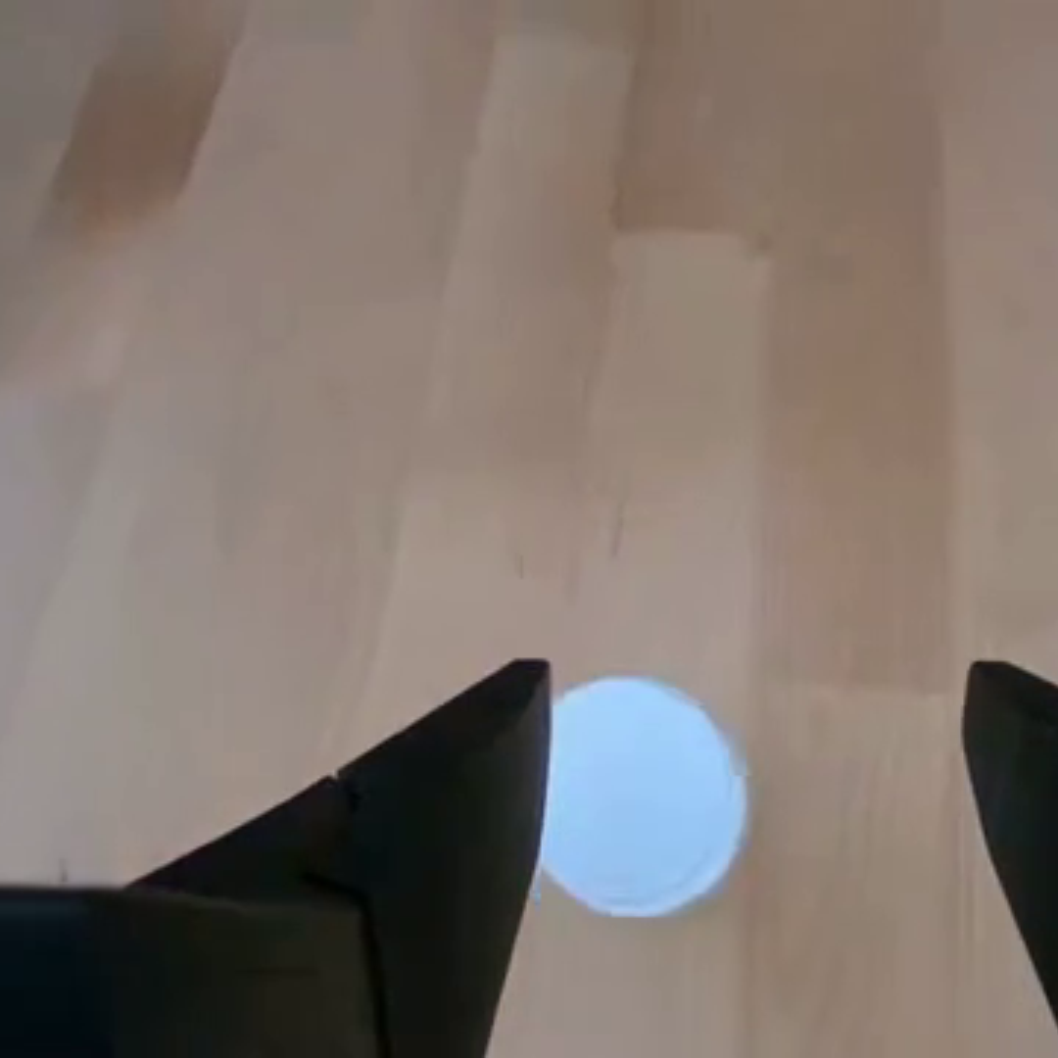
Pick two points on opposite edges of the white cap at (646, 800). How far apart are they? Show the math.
Physical span ~ 3.6 cm
Endpoints: (636, 914), (657, 683)
Span in the image = sqrt((657 - 636)**2 + (914 - 683)**2) = 232 px
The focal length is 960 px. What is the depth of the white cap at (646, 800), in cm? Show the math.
Distance = focal length * physical span / span in the image = 960 * 3.6 / 232 = 14.9 cm
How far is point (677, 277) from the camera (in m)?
0.267
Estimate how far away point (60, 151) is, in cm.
30.7
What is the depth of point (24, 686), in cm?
24.1
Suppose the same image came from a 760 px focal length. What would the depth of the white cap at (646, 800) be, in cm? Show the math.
Distance = focal length * physical span / span in the image = 760 * 3.6 / 232 = 11.8 cm
